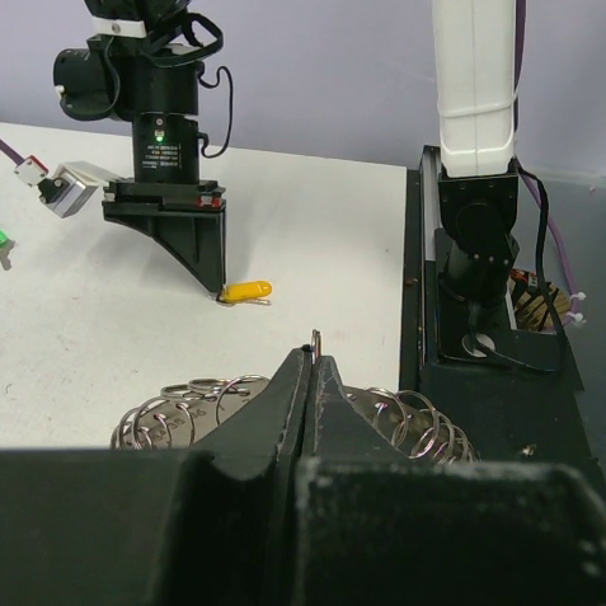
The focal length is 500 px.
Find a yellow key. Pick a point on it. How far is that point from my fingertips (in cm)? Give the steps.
Where the fingertips would meet: at (313, 364), depth: about 14.9 cm
Yellow key: at (238, 294), depth: about 48.4 cm
Forward = object depth - fingertip depth = 48.4 - 14.9 = 33.5 cm
Right of the fingertips: about -8.4 cm
Down from the fingertips: about -2.9 cm
Total distance = sqrt(forward^2 + right^2 + down^2) = sqrt(33.5^2 + (-8.4)^2 + (-2.9)^2) = 34.7 cm
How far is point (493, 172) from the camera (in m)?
0.390
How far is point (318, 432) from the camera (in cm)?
8.6
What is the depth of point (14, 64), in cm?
71.3
